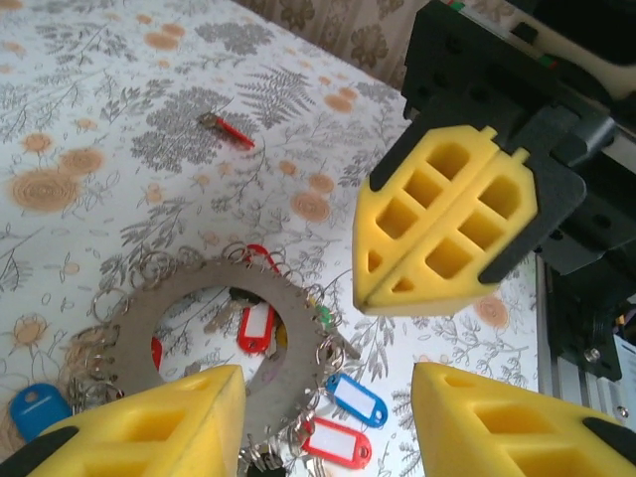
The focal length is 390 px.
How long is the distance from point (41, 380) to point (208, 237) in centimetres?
14.6

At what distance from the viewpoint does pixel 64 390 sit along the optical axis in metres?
0.218

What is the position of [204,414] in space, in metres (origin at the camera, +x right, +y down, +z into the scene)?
(-0.021, 0.031, 0.068)

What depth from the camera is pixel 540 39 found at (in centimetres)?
12.1

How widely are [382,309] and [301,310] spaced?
0.175 m

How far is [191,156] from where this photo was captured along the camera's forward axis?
1.221ft

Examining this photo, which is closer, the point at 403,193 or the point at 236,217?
the point at 403,193

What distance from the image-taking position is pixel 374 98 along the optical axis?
0.578 meters

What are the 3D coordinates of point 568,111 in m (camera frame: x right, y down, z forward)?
(0.071, -0.037, 0.110)

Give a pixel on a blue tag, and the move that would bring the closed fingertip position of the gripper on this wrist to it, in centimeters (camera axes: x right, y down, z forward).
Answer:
(35, 407), offset (-15.4, 5.5, 11.0)

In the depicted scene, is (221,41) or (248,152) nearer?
(248,152)

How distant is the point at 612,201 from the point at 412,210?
7.0cm

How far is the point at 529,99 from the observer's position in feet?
0.384

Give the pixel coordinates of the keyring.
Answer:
(194,298)

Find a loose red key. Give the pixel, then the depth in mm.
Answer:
[227, 130], 405 mm

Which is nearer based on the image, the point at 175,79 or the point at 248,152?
the point at 248,152

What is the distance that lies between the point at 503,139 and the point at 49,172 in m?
0.335

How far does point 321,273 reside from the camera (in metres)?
0.335

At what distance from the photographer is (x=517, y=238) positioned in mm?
108

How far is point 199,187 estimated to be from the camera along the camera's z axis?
0.350 metres
